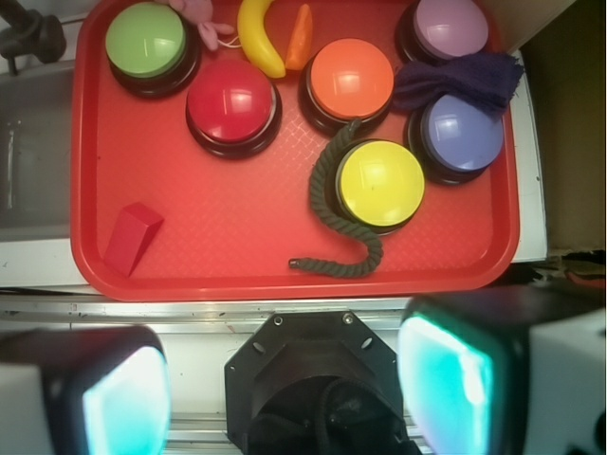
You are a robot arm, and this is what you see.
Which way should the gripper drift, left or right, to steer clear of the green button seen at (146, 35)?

right

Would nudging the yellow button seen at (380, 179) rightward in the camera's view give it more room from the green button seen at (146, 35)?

yes

